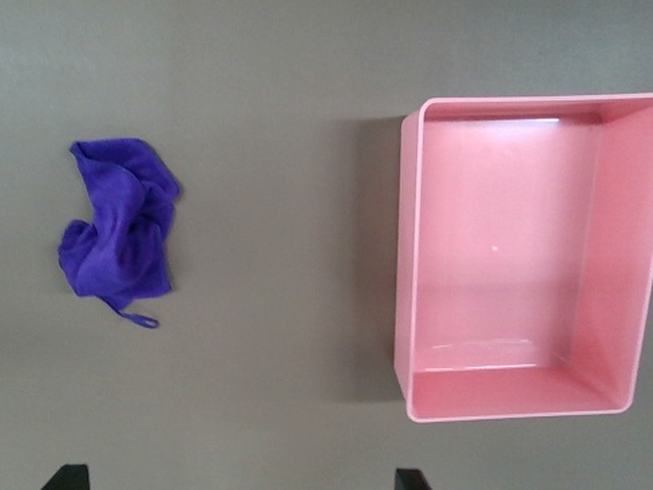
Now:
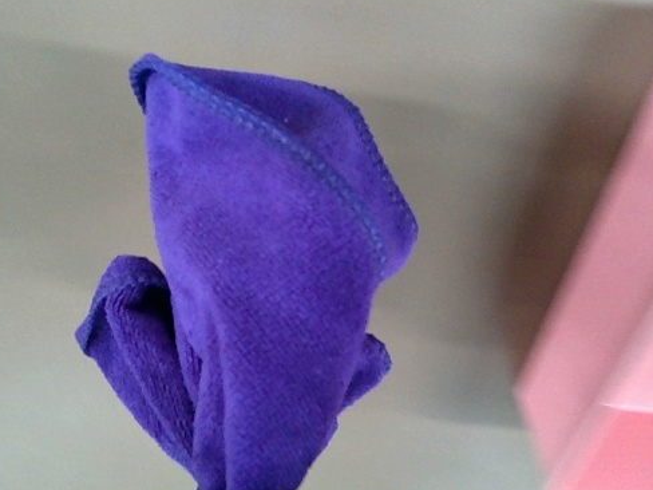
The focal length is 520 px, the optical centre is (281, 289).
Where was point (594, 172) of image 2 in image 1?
[389, 206]
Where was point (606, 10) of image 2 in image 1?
[361, 122]
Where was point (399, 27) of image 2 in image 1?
[257, 144]
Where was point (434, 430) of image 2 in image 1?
[349, 410]
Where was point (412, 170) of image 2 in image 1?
[284, 220]
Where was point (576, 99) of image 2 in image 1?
[363, 168]
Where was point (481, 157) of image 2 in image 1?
[321, 207]
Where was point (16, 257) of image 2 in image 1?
[47, 311]
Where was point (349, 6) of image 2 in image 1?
[229, 137]
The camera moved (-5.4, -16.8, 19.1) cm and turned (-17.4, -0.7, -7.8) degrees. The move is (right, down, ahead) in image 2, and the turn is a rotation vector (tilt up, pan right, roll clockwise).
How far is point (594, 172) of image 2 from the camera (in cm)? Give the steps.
Match in image 1: (389, 206)
Lens distortion: small
With the camera's turn undone = (389, 206) rotated by (17.4, 0.7, 7.8) degrees = (429, 49)
Shift in x = 429 − 594 = -165 px
Pixels from centre = 429 − 281 = 148 px
Depth = (focal length × move right − pixels from centre × move ahead) / shift = (520 × (-5.4) − 148 × 19.1) / (-165) = (-2808 − 2826.8) / (-165) = -5634.8 / (-165) = 34.2 cm
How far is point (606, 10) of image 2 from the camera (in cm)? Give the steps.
Match in image 1: (361, 122)
Lens distortion: small
With the camera's turn undone = (361, 122) rotated by (17.4, 0.7, 7.8) degrees = (418, -62)
Shift in x = 418 − 606 = -188 px
Pixels from centre = 418 − 281 = 137 px
Depth = (focal length × move right − pixels from centre × move ahead) / shift = (520 × (-5.4) − 137 × 19.1) / (-188) = (-2808 − 2616.7) / (-188) = -5424.7 / (-188) = 28.9 cm
